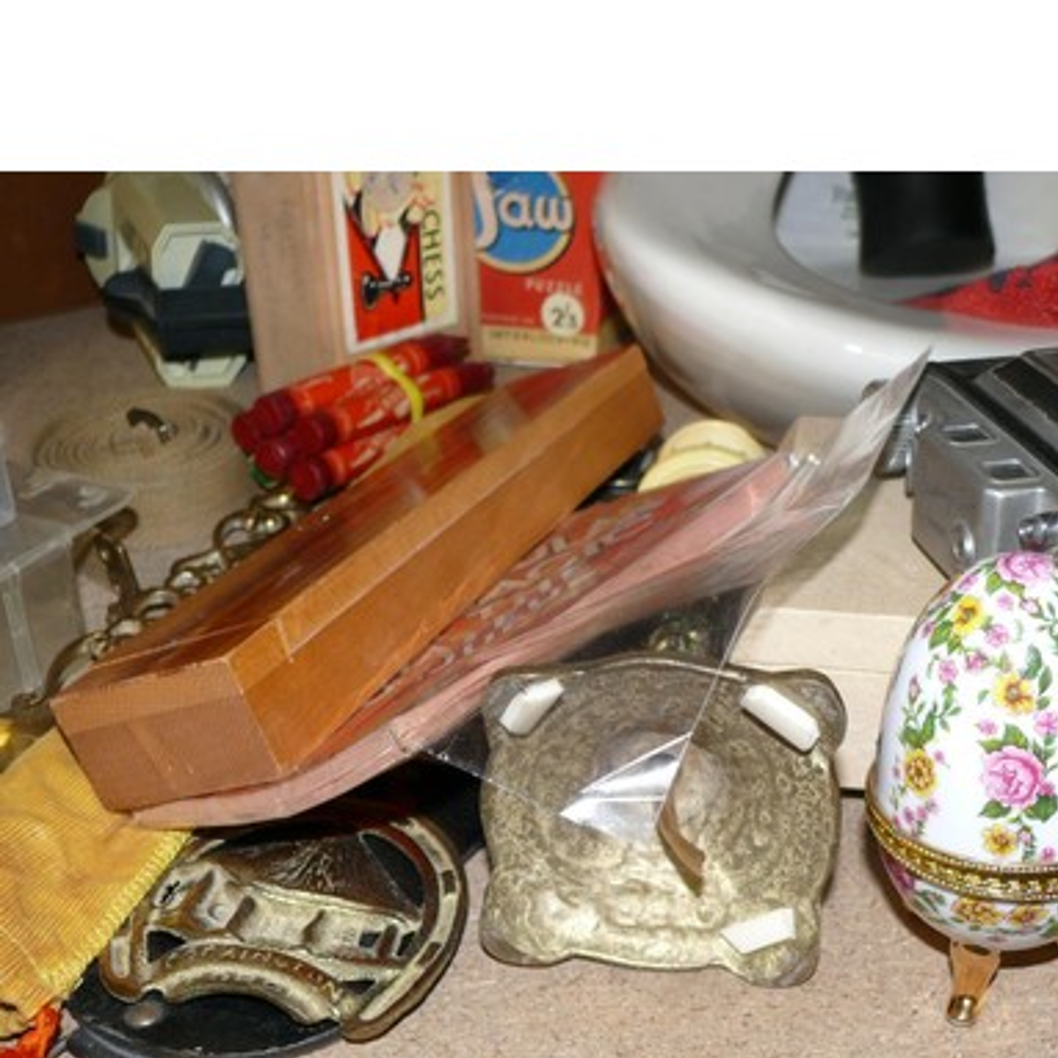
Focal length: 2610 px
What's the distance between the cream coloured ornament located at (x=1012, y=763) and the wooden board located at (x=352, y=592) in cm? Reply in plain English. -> A straight line from the cream coloured ornament located at (x=1012, y=763) to the wooden board located at (x=352, y=592) would be 17.7 cm long.
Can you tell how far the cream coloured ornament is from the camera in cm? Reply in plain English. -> From where the picture was taken, the cream coloured ornament is about 57.8 cm away.
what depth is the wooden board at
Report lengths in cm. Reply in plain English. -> Looking through the camera, the wooden board is about 65.2 cm away.
